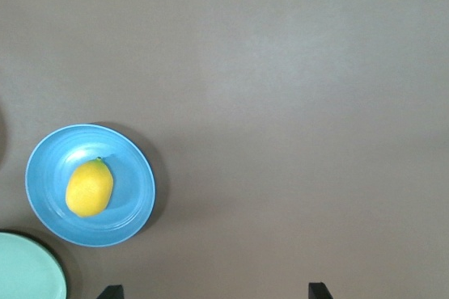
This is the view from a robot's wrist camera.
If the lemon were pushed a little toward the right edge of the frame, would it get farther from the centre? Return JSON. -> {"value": "no"}
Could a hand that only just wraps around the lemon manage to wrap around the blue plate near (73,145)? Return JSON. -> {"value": "no"}
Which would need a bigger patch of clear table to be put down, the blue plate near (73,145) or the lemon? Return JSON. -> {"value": "the blue plate"}
